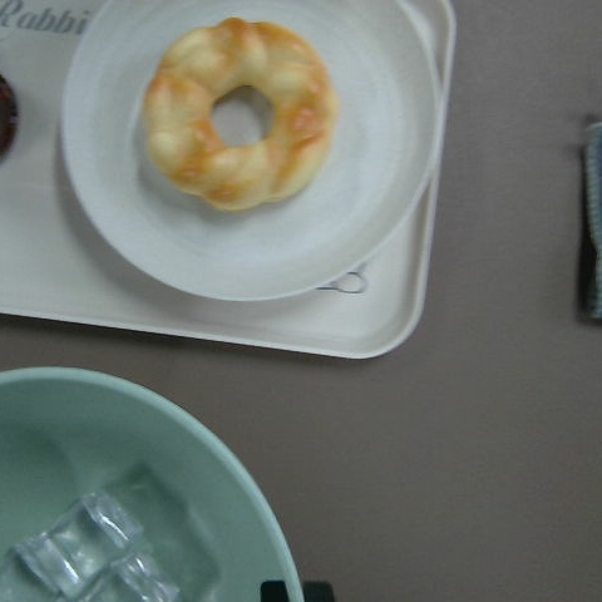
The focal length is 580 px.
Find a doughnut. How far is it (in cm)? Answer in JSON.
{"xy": [237, 53], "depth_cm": 30.2}
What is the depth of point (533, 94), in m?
0.33
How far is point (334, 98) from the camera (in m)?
0.31
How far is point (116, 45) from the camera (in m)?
0.32
